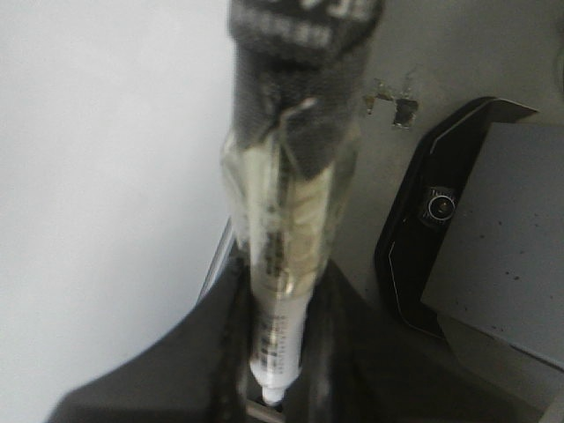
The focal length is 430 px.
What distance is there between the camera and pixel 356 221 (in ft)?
3.426

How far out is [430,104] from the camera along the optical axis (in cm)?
101.9

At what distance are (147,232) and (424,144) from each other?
790 mm

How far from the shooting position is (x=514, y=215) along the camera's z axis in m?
0.668

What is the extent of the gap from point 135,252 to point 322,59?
0.909ft

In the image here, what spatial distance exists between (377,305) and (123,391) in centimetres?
104.3

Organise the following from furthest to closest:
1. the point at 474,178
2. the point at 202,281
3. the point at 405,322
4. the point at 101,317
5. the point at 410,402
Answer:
the point at 405,322, the point at 474,178, the point at 202,281, the point at 101,317, the point at 410,402

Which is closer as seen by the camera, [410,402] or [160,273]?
[410,402]

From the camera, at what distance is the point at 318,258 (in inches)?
3.84

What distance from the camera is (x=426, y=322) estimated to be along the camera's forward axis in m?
0.896

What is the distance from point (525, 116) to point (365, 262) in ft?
1.521

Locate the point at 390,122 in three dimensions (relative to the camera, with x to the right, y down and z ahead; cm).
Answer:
(25.7, -16.4, 103.0)

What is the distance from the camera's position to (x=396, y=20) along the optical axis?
1024 mm

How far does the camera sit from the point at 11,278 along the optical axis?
0.285m

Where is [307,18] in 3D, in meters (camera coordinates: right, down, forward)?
(0.005, -0.032, 0.080)

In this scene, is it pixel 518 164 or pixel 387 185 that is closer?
pixel 518 164

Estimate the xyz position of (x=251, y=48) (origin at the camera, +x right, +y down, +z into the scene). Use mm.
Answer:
(-6, -27, 82)

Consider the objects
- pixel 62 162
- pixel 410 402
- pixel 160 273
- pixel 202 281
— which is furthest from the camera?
pixel 202 281

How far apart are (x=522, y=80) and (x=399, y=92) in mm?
273

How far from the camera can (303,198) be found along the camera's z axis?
0.278 ft

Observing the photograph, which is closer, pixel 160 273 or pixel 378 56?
pixel 160 273

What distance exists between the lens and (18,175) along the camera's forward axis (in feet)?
0.895
